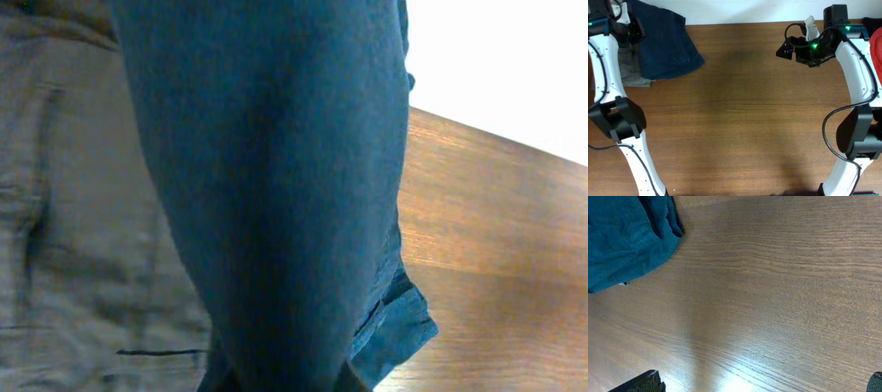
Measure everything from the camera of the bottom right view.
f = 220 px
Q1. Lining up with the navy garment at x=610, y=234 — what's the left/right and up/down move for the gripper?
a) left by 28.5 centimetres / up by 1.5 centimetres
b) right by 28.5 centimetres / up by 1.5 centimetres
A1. a) left by 28.5 centimetres / up by 1.5 centimetres

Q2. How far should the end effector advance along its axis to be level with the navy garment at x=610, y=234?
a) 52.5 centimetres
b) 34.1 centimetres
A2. b) 34.1 centimetres

